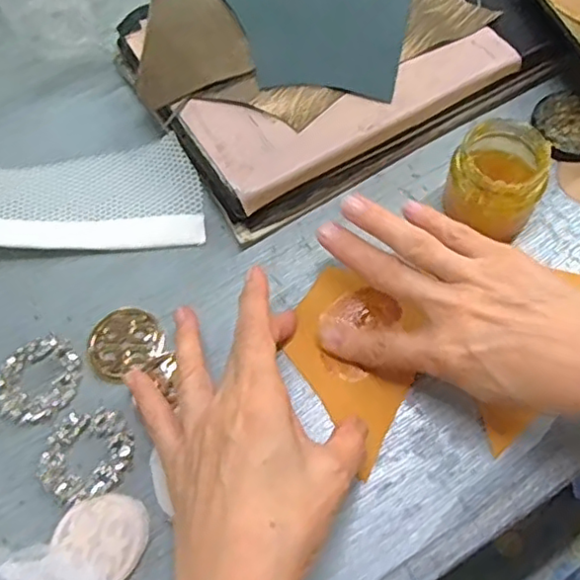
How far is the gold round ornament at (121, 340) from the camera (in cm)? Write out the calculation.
Endpoints: (90, 366), (158, 321)
True span ~ 5.0 cm
Apparent span = sqrt((158 - 90)**2 + (366 - 321)**2) = 82 px
Focal length ~ 620 px
Depth = focal length * true span / apparent span = 620 * 5.0 / 82 = 37.8 cm
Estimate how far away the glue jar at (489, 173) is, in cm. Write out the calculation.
Endpoints: (524, 123), (470, 227)
True span ~ 7.6 cm
Apparent span = sqrt((524 - 470)**2 + (227 - 123)**2) = 117 px
Depth = focal length * true span / apparent span = 620 * 7.6 / 117 = 40.3 cm
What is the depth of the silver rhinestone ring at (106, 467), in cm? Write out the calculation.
Endpoints: (39, 459), (133, 459)
True span ~ 5.4 cm
Apparent span = 133 - 39 = 94 px
Depth = focal length * true span / apparent span = 620 * 5.4 / 94 = 35.6 cm
